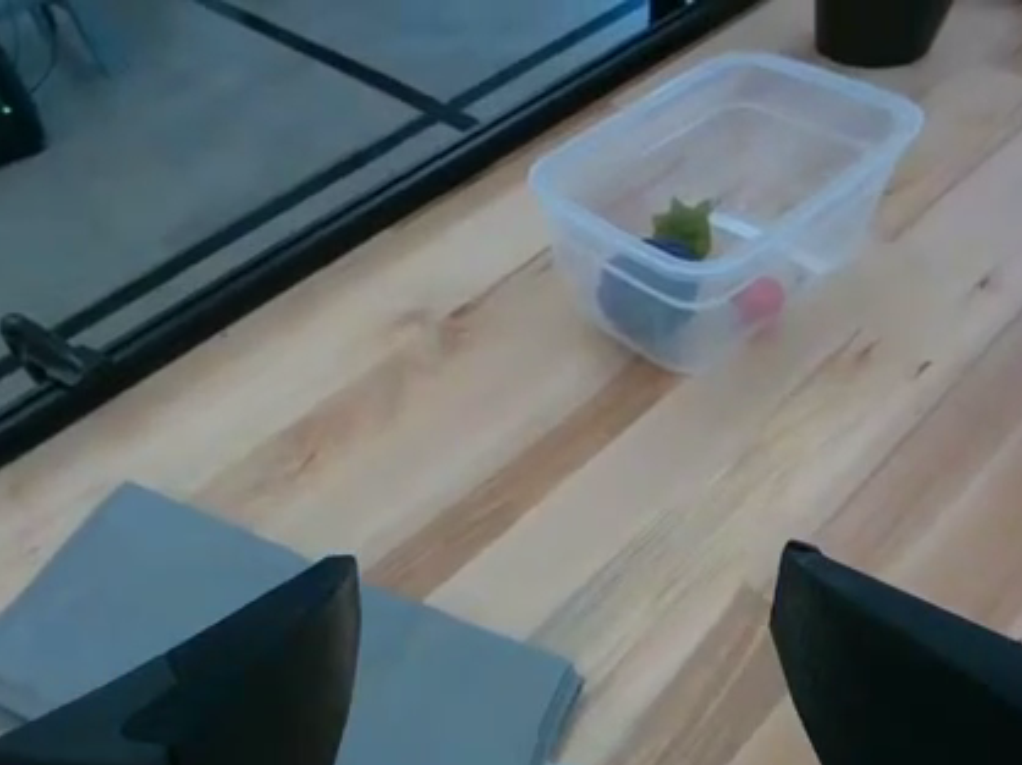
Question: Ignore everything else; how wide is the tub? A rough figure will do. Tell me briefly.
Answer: The tub has a width of 18 cm.

